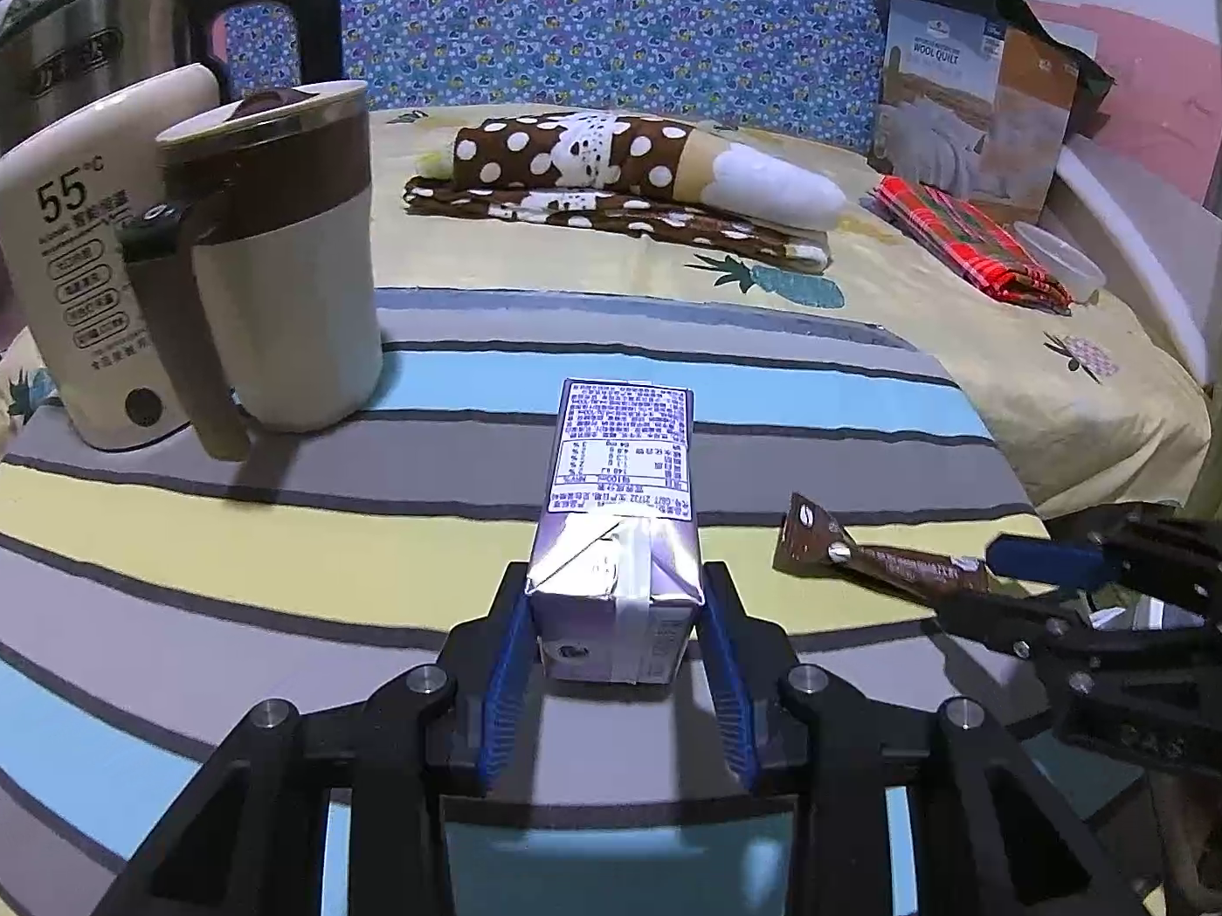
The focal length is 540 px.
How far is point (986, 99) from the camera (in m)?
0.720
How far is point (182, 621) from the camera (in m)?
0.130
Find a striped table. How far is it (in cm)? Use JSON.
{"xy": [190, 542], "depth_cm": 15.3}
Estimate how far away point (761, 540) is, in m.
0.190
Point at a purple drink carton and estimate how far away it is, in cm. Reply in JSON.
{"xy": [618, 525], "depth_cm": 11.5}
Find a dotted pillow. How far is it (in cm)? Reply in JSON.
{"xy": [627, 175], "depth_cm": 54.8}
